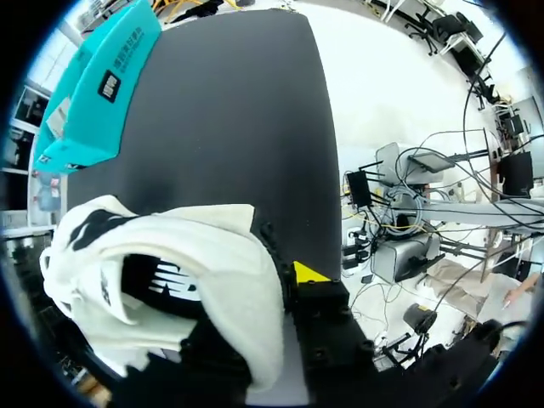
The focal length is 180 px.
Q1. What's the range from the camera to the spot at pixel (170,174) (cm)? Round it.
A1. Approx. 25 cm.

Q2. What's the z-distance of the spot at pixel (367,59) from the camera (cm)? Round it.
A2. Approx. 108 cm.

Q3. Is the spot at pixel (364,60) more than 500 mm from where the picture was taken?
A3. Yes.

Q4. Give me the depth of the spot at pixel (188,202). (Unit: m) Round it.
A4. Approx. 0.26 m.

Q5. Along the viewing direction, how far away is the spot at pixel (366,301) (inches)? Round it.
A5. Approx. 42 in.

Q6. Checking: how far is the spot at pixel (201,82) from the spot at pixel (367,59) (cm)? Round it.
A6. Approx. 166 cm.

